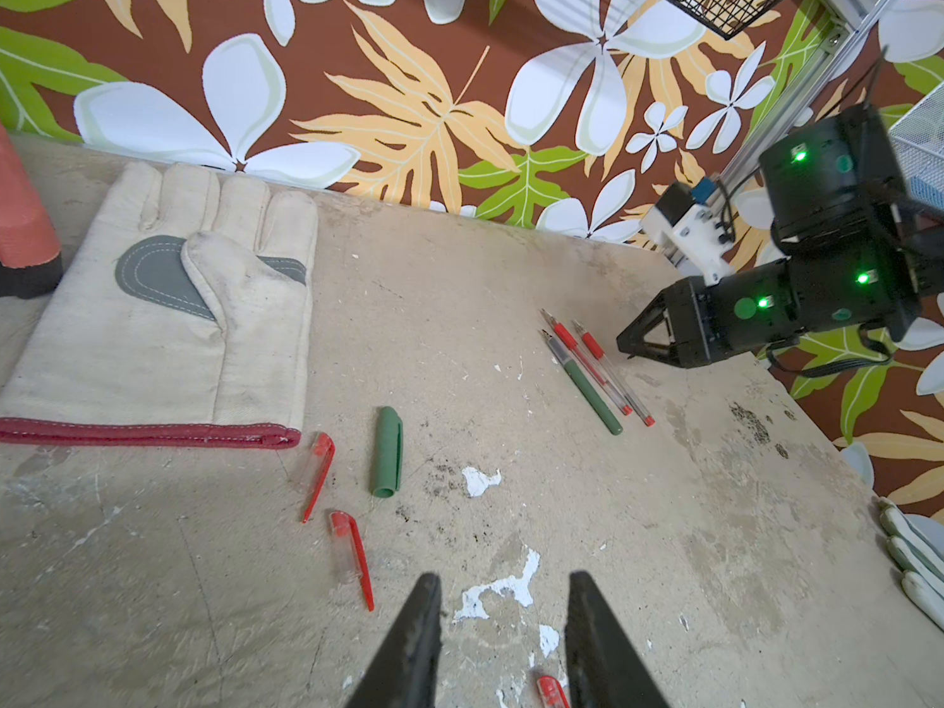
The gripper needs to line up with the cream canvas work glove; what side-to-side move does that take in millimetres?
left by 206 mm
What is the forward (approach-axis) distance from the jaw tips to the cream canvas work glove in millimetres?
about 176 mm
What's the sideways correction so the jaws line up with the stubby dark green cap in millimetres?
left by 73 mm
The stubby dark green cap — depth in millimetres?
about 267 mm
